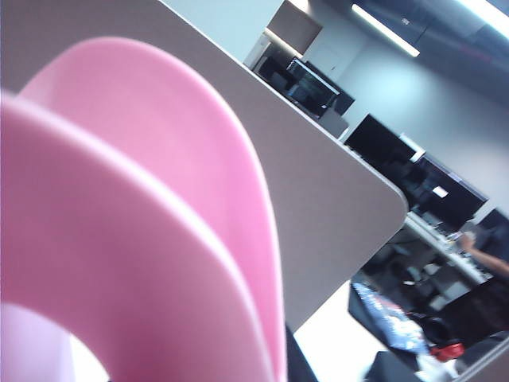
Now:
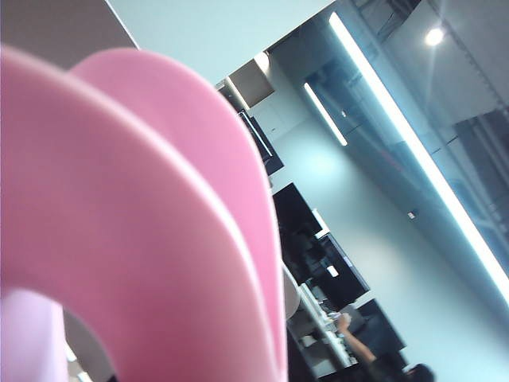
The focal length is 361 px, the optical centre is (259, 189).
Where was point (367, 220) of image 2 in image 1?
[465, 128]
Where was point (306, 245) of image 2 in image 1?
[403, 172]
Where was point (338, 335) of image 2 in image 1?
[464, 255]
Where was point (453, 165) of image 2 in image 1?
out of view
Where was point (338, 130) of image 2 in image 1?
[405, 42]
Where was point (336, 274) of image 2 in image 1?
[444, 193]
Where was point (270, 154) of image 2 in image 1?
[337, 93]
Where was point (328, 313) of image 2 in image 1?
[448, 236]
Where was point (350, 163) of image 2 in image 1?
[429, 73]
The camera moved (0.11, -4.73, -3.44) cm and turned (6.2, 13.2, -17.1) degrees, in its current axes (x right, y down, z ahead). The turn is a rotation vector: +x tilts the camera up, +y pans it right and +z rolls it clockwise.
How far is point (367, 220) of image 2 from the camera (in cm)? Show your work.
In image 1: (465, 128)
Lens distortion: small
Corrected for the turn = (465, 128) rotated by (-6.2, -13.2, 17.1) degrees = (369, 216)
Shift in y = 216 - 220 = -4 px, too small to triangulate
Depth by eye ~ 489.3 cm
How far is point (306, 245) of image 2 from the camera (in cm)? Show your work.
In image 1: (403, 172)
Lens distortion: small
Corrected for the turn = (403, 172) rotated by (-6.2, -13.2, 17.1) degrees = (308, 239)
Shift in y = 239 - 245 = -6 px, too small to triangulate
Depth by eye ~ 277.3 cm
